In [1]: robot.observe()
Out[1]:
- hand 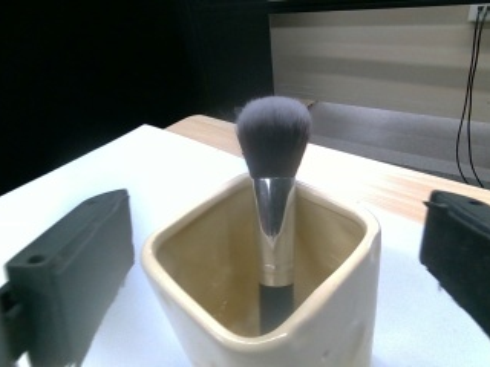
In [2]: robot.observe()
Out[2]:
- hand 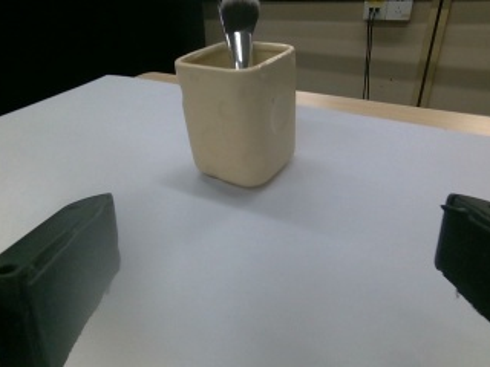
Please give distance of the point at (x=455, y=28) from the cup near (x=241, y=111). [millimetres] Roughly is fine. 1297
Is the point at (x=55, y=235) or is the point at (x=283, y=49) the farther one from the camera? point at (x=283, y=49)
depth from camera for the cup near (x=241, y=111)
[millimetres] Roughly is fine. 251
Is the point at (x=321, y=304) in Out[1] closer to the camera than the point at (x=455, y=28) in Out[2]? Yes
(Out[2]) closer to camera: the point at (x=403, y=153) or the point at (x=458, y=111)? point at (x=403, y=153)
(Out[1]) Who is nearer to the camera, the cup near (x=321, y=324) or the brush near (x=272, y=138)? cup
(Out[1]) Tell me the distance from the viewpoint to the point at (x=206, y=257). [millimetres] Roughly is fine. 178
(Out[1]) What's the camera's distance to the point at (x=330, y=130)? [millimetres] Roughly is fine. 1752
